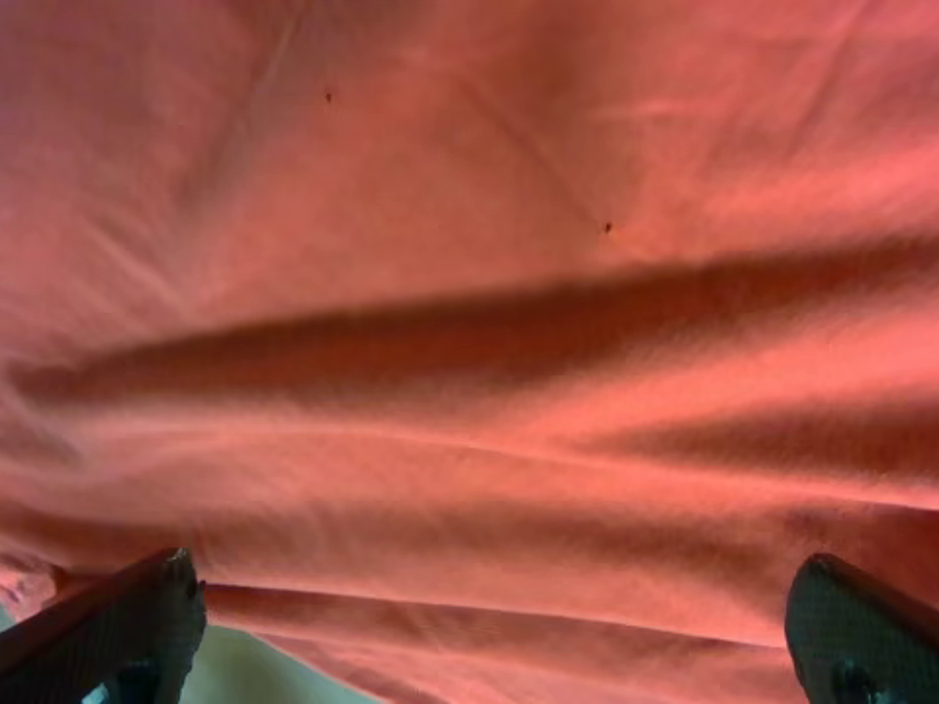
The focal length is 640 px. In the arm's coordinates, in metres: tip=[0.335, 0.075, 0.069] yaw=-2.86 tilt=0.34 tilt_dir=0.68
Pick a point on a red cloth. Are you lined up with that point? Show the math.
Red cloth: pixel (507, 311)
Spot straight below the gripper: (595, 333)
Gap right in the picture: about -0.022 m
Gap up in the picture: about 0.002 m
Picture right, in the arm's axes = (cos(yaw), sin(yaw)) = (cos(-2.86), sin(-2.86)) = (-0.961, -0.278)
Picture up, in the arm's axes = (-sin(yaw), cos(yaw)) = (0.278, -0.961)
Move = gap right * picture right + gap up * picture up = -0.022 * (-0.961, -0.278) + 0.002 * (0.278, -0.961) = (0.022, 0.004) m
Goal = tip + move = (0.335, 0.075) + (0.022, 0.004) = (0.357, 0.079) m
Distance to move = sqrt(0.022^2 + 0.004^2) = 0.022 m
Lined up (within 0.02 m)? 0.022 >= 0.02, so no
